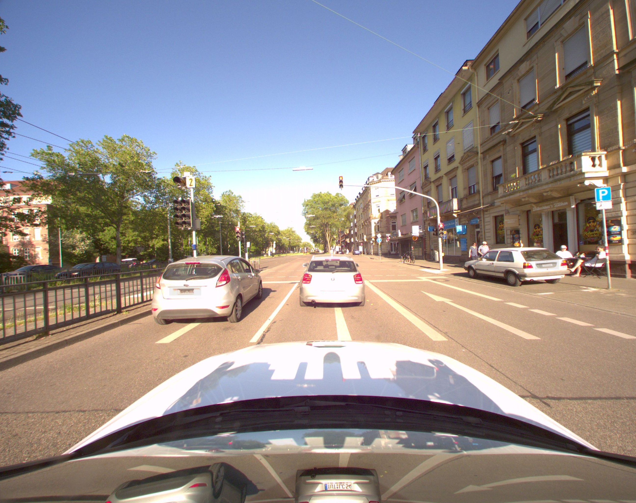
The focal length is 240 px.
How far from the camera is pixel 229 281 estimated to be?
5004 millimetres

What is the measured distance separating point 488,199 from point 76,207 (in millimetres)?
44748

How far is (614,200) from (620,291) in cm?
440

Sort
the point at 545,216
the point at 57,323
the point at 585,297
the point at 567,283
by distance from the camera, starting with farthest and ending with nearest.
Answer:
the point at 545,216, the point at 567,283, the point at 585,297, the point at 57,323

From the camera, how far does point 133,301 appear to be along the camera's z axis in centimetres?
717

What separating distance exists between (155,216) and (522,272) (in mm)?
46113

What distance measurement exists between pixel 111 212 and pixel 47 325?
1537 inches

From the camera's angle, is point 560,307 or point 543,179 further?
point 543,179

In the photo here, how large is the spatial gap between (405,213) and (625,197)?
23738 millimetres

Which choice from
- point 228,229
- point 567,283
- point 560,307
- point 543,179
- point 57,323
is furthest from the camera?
point 228,229

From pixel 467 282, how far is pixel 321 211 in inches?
2098

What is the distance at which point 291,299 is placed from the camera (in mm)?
7406

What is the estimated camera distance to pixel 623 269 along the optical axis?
8.96 meters

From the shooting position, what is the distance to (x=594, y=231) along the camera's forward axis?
10.2 m

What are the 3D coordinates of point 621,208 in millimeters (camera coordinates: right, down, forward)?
(11343, -1556, 9016)

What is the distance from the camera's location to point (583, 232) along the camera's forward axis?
1061cm

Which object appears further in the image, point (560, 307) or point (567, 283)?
point (567, 283)

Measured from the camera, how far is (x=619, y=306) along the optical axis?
5.86 m

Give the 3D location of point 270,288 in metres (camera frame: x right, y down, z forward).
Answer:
(-2.11, 1.53, 9.67)

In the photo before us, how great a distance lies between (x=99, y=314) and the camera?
5.14 metres

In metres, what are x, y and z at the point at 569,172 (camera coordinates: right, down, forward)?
(10.26, -3.17, 9.89)

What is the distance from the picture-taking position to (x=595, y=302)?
633cm

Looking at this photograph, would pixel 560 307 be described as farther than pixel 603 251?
No
